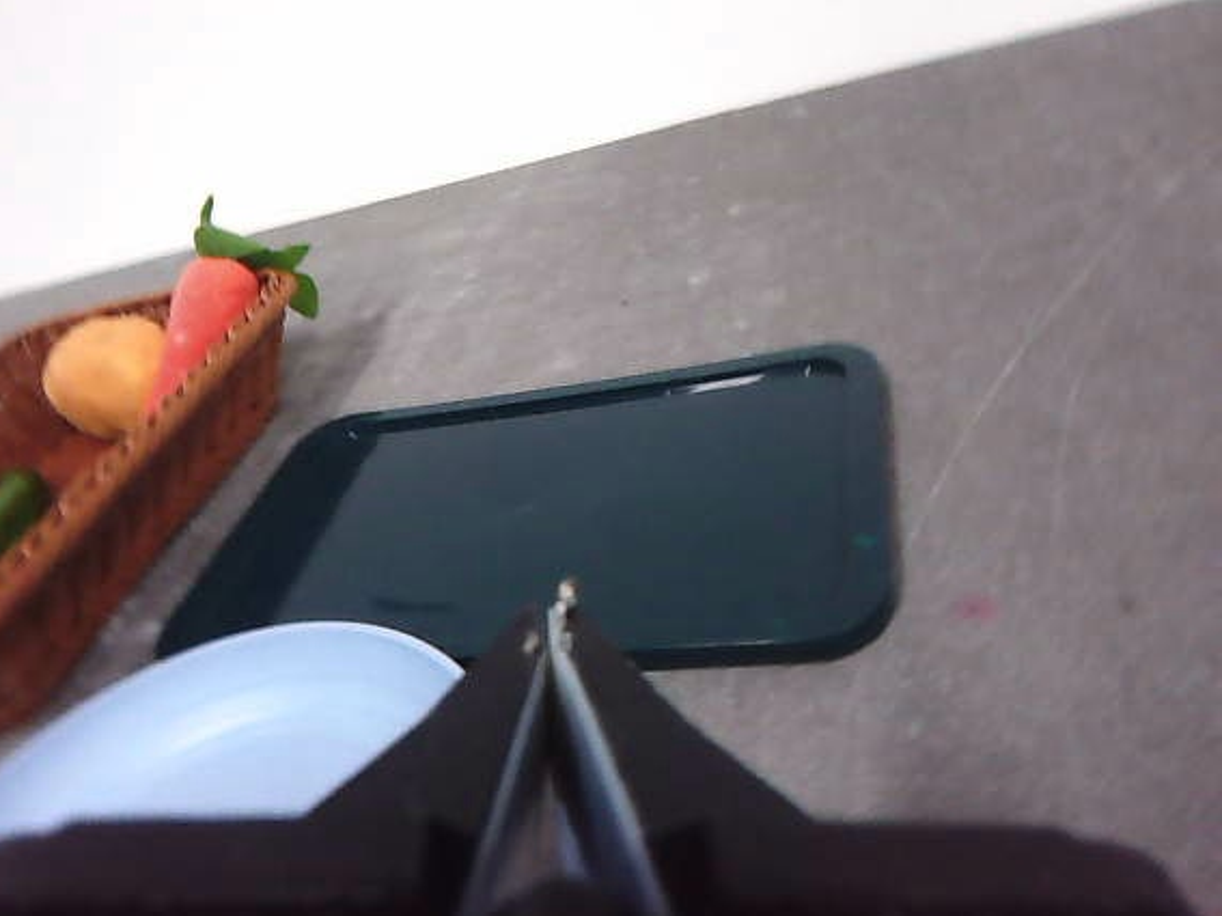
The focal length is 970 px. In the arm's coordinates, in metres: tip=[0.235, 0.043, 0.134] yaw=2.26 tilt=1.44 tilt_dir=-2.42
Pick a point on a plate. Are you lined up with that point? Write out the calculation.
Plate: at (253, 725)
Where the gripper would land if lowered vertically: below the image
Offset right in the image ≈ -0.137 m
Offset up in the image ≈ 0.142 m
Image right, in the arm's axes = (cos(yaw), sin(yaw)) = (cos(2.26), sin(2.26)) = (-0.636, 0.772)
Image up, in the arm's axes = (-sin(yaw), cos(yaw)) = (-0.772, -0.636)
Move = offset right * image right + offset up * image up = -0.137 * (-0.636, 0.772) + 0.142 * (-0.772, -0.636) = (-0.022, -0.196) m
Goal = tip + move = (0.235, 0.043) + (-0.022, -0.196) = (0.213, -0.153) m
Length of the move = sqrt((-0.022)^2 + (-0.196)^2) = 0.197 m
Lined up (within 0.02 m)? 0.197 >= 0.02, so no
